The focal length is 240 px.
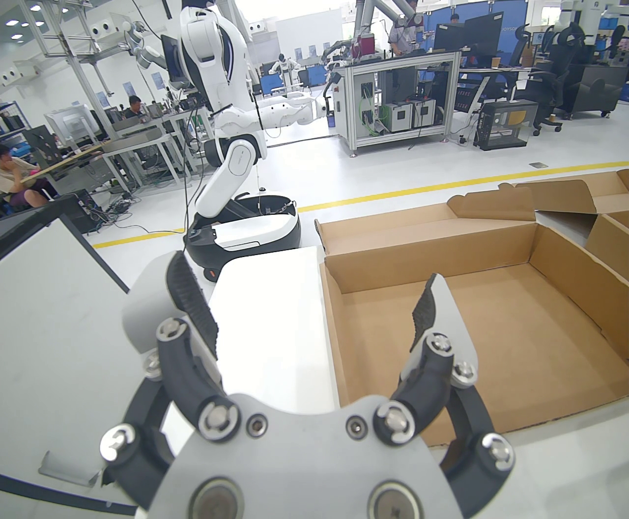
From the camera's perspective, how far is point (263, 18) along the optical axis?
13.251ft

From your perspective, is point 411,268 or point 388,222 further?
point 388,222

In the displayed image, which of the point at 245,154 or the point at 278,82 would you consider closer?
the point at 245,154

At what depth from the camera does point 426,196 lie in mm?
1919

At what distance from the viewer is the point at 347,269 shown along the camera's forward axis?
1.131 feet

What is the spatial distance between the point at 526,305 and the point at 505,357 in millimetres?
90

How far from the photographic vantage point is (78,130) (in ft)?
9.59

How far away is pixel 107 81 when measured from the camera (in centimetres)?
397.7

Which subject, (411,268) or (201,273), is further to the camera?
(201,273)

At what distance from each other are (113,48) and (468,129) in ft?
16.22

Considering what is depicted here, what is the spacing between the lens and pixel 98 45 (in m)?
2.97

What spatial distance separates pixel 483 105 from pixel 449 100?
0.44 metres

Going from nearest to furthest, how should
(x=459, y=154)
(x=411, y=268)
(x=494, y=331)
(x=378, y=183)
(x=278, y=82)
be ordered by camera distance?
(x=494, y=331), (x=411, y=268), (x=378, y=183), (x=459, y=154), (x=278, y=82)

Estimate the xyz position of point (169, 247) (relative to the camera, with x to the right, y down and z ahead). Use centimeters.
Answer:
(-118.8, -13.1, 202.1)

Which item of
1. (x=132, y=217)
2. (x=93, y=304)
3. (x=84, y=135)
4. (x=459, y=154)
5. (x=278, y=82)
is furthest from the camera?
(x=278, y=82)

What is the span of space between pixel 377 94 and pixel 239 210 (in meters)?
2.58

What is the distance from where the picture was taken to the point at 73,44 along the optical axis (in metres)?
2.97

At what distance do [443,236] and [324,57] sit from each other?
14.772ft

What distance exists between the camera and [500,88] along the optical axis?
2391 millimetres

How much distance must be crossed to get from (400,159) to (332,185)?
88.0cm

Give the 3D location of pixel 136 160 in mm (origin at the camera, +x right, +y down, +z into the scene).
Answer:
(-2519, -1516, 3376)

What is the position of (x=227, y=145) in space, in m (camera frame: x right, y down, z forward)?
(-0.404, -0.600, 1.187)

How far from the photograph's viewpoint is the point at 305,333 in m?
0.33
